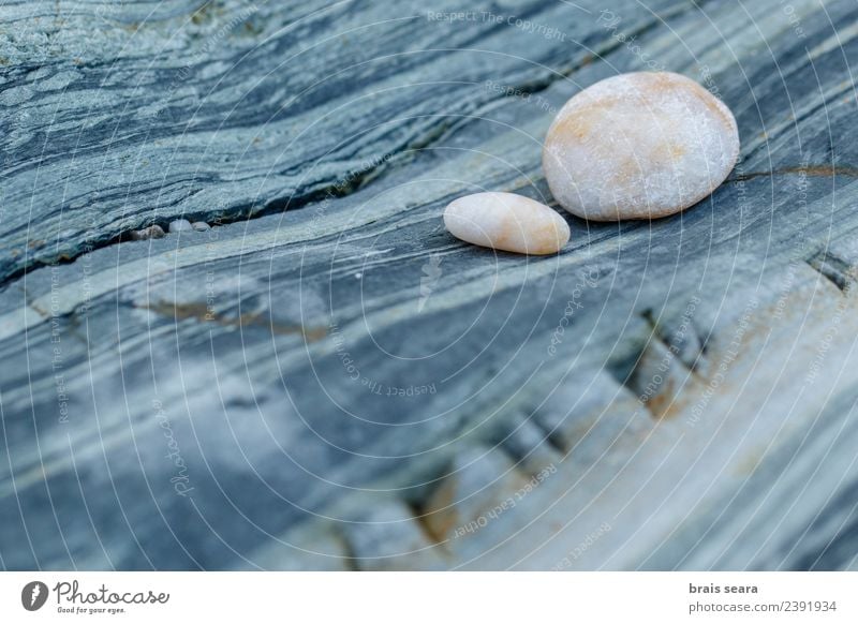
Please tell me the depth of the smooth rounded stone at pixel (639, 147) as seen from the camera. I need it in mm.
356 mm.
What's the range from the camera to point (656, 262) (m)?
0.34 m.
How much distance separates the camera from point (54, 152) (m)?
0.37 m.
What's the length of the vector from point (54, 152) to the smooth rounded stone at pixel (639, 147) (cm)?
17 cm.
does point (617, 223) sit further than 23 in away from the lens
No.
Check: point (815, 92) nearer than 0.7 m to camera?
Yes.
